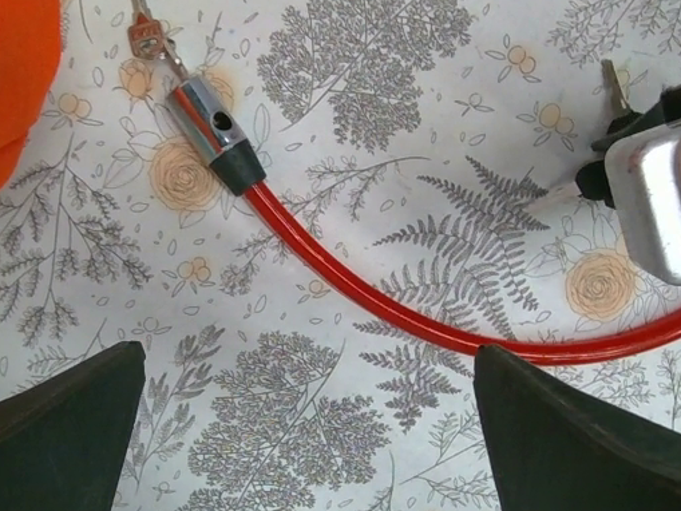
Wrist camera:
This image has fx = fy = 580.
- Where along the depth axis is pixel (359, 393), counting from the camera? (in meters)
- 0.327 m
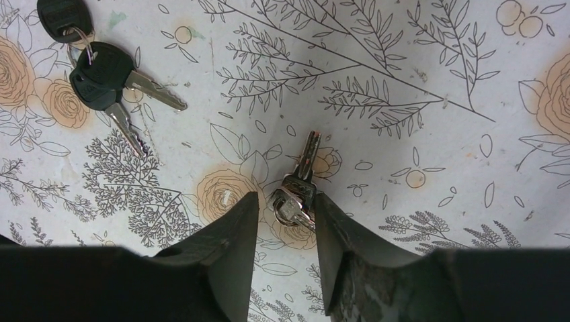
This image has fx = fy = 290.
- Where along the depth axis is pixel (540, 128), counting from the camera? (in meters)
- 0.125 m
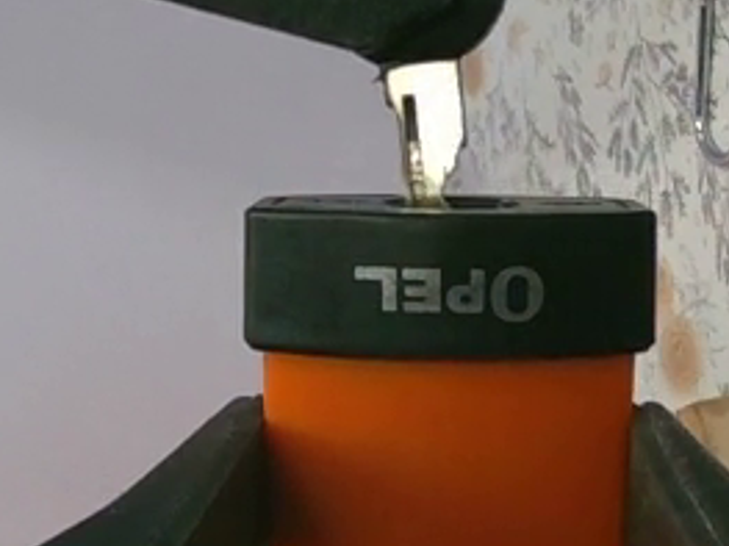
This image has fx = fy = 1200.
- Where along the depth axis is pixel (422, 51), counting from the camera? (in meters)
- 0.130 m
